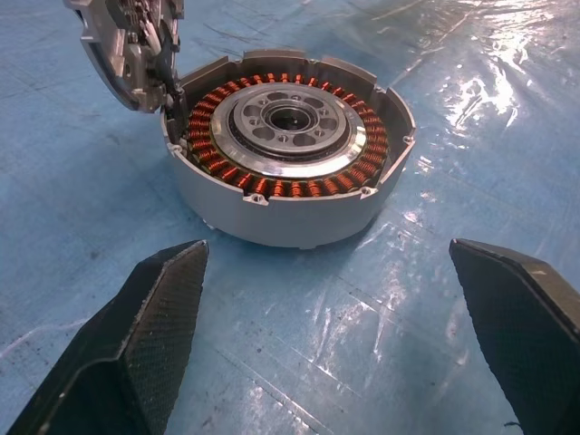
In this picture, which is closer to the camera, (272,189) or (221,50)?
(272,189)

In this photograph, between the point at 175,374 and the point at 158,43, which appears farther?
the point at 158,43

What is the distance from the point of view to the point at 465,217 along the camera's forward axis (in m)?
0.155

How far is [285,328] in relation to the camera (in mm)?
117

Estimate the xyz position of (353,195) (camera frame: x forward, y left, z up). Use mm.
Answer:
(109, -19, 8)

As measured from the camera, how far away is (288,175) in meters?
0.122

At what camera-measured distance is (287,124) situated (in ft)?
0.475

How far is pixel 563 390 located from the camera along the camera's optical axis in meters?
0.060

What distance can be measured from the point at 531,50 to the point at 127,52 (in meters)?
0.303

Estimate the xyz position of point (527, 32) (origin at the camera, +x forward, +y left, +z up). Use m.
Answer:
(0.293, -0.195, 0.157)

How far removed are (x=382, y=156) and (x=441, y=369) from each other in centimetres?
7.6

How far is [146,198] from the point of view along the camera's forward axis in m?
0.145

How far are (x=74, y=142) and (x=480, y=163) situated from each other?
196mm

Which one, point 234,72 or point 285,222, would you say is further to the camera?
point 234,72

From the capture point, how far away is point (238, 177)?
12.1cm

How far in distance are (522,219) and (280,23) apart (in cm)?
20.7

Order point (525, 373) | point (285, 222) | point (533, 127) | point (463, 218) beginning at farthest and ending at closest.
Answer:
point (533, 127)
point (463, 218)
point (285, 222)
point (525, 373)

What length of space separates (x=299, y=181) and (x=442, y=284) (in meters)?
0.066

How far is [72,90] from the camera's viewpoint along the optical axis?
184mm

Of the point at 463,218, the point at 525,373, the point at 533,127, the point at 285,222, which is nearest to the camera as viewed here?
the point at 525,373

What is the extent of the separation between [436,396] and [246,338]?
61 mm

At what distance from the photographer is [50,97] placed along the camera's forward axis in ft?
0.586

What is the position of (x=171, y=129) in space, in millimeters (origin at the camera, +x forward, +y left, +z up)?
(130, 44, 33)
